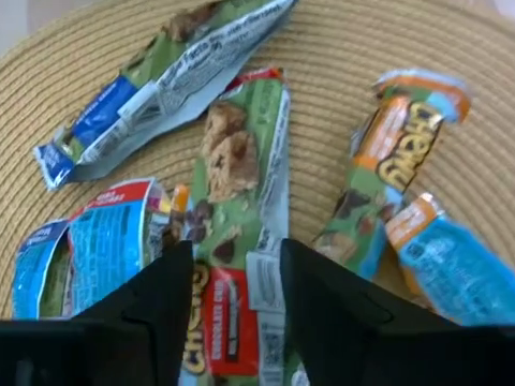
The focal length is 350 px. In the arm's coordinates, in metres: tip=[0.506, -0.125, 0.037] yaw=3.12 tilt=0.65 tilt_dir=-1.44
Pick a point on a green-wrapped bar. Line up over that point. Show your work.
Green-wrapped bar: pixel (237, 204)
Going straight down, the gripper lands at: (240, 259)
Gap right in the image ~ 0.000 m
Gap up in the image ~ 0.020 m
Image right, in the arm's axes = (cos(yaw), sin(yaw)) = (cos(3.12), sin(3.12)) = (-1.000, 0.022)
Image up, in the arm's axes = (-sin(yaw), cos(yaw)) = (-0.022, -1.000)
Move = gap right * image right + gap up * image up = 0.000 * (-1.000, 0.022) + 0.020 * (-0.022, -1.000) = (0.000, -0.020) m
New position = tip + move = (0.506, -0.125) + (0.000, -0.020) = (0.506, -0.145) m
Length of the move = sqrt(0.000**2 + (-0.020)**2) = 0.02000 m
Lined up before the move (within 0.02 m)? 0.02000 >= 0.02, so no
